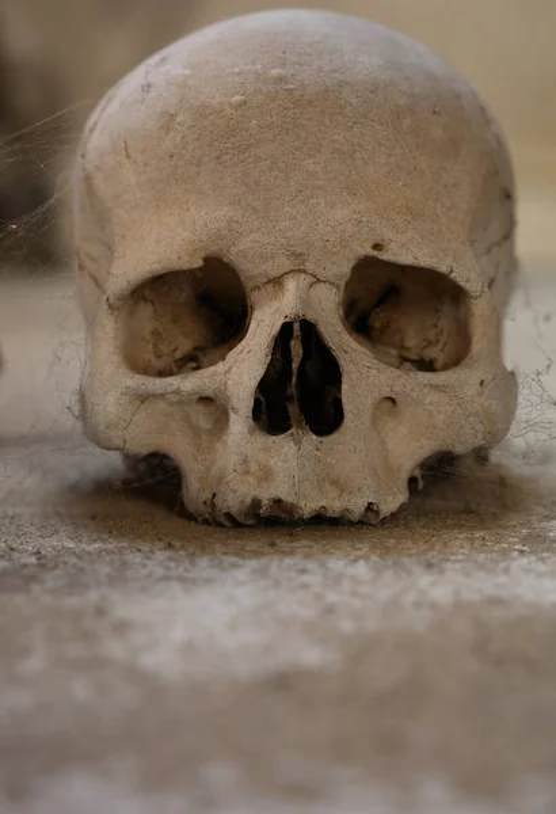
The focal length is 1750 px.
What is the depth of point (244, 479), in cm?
51.0
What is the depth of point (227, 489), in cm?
51.2
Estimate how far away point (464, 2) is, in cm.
66.1
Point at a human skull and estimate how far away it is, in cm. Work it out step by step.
Pixel: (294, 267)
Opposite edges: (282, 11), (307, 516)
Apparent size = sqrt((307 - 282)**2 + (516 - 11)**2) = 506 px
Physical size ~ 15.5 cm
Distance from the camera = focal length * physical size / apparent size = 1750 * 15.5 / 506 = 53.6 cm
